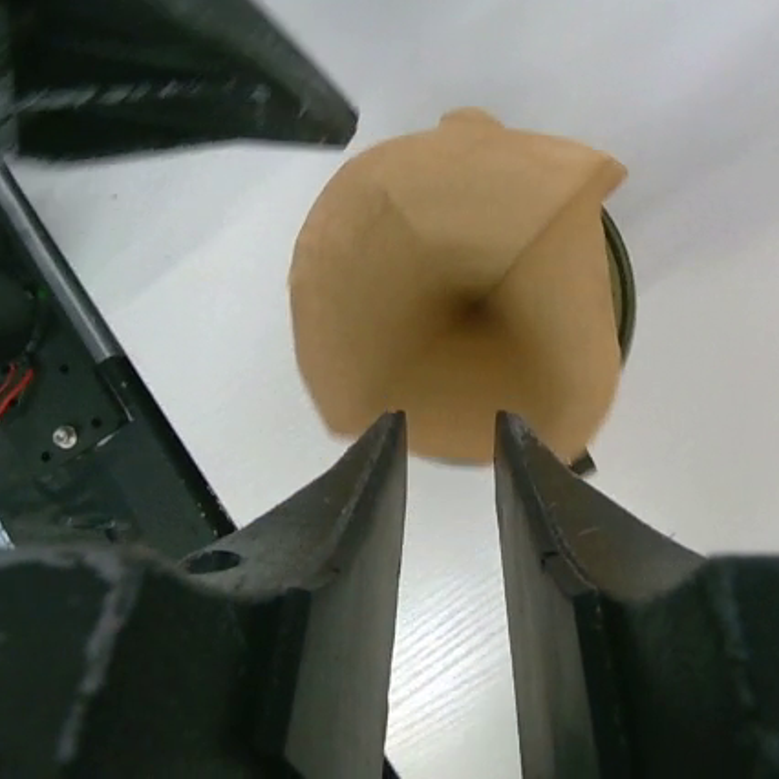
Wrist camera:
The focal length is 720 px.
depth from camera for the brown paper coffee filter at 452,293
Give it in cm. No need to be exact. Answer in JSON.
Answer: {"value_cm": 28}
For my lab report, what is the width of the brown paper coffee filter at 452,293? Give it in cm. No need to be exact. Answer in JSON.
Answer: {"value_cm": 10}
